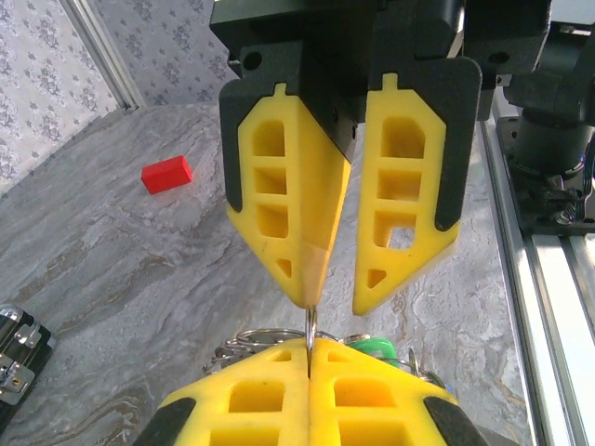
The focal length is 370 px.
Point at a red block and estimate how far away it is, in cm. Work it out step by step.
Position in the image: (164, 176)
Edge pixels: (143, 182), (190, 167)
Span in pixels = sqrt((190 - 143)**2 + (182 - 167)**2) = 49 px
Real span ~ 6.5 cm
Depth = focal length * real span / span in pixels = 370 * 6.5 / 49 = 49.1 cm
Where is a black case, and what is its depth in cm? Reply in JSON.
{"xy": [28, 343], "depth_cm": 30.6}
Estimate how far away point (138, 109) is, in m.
0.747
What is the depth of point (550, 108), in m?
0.310
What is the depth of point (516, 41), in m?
0.100
